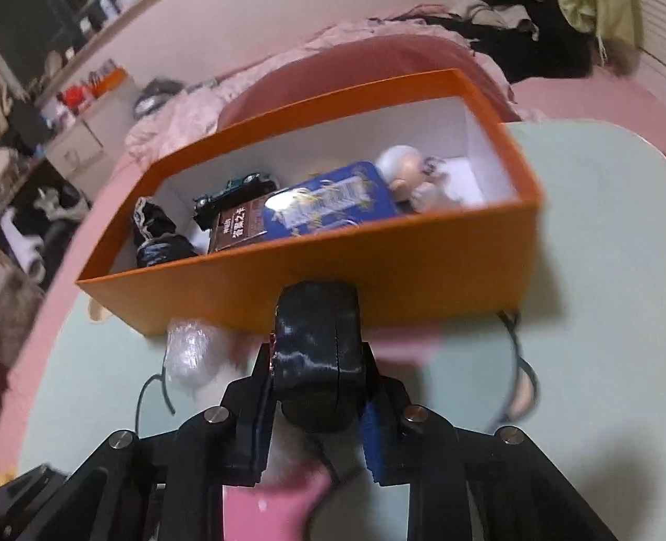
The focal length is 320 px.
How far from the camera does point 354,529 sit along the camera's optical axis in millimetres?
96

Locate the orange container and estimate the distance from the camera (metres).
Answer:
(397, 261), 0.104 metres

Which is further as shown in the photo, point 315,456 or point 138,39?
point 138,39

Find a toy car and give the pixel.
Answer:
[236, 188]

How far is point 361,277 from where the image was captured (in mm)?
114

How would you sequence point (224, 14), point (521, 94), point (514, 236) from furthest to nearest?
1. point (224, 14)
2. point (521, 94)
3. point (514, 236)

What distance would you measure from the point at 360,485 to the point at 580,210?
0.611 feet

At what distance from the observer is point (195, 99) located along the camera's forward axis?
2.263 feet

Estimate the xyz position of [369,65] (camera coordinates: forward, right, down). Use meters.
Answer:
(0.250, 0.036, -0.187)

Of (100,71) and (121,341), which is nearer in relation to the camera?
(121,341)

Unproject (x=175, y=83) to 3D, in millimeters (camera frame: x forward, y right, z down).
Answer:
(1160, -709, -862)

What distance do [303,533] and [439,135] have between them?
9.05 inches

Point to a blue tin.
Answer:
[330,209]

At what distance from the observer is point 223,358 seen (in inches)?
5.48

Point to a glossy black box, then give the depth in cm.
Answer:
[317, 352], 8.5 cm

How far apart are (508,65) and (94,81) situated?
1.764m

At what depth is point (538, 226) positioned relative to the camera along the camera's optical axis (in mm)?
88

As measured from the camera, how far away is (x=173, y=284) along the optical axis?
130mm

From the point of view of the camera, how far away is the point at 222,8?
0.918 m

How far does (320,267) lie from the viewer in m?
0.110

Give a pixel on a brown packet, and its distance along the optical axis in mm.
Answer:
(238, 227), 201 mm

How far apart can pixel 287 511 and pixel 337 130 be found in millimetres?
215
